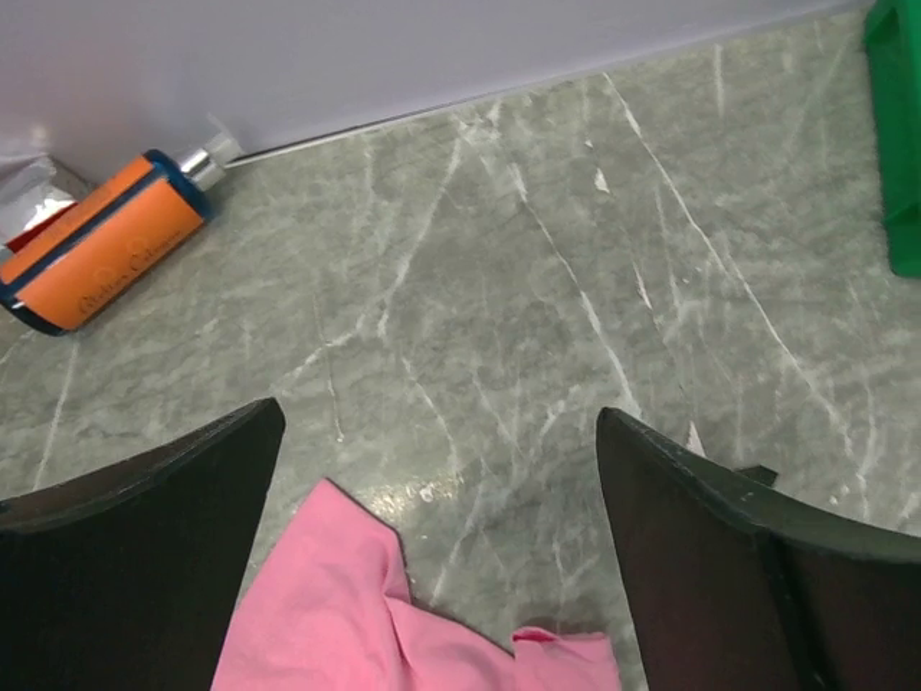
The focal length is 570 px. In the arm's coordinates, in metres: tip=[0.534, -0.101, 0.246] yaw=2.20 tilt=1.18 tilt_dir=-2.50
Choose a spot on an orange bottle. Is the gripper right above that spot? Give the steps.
Orange bottle: pixel (107, 244)
Where the gripper would land: (461, 479)
Error right in the picture ~ -0.231 m
Error up in the picture ~ 0.142 m
Picture right, in the arm's axes = (cos(yaw), sin(yaw)) = (cos(2.20), sin(2.20)) = (-0.589, 0.808)
Picture up, in the arm's axes = (-sin(yaw), cos(yaw)) = (-0.808, -0.589)
Move = error right * picture right + error up * picture up = -0.231 * (-0.589, 0.808) + 0.142 * (-0.808, -0.589) = (0.021, -0.270) m
Goal = tip + move = (0.534, -0.101) + (0.021, -0.270) = (0.555, -0.371) m
Length of the move = sqrt(0.021**2 + (-0.270)**2) = 0.271 m
Lined up (within 0.02 m)? 0.271 >= 0.02, so no
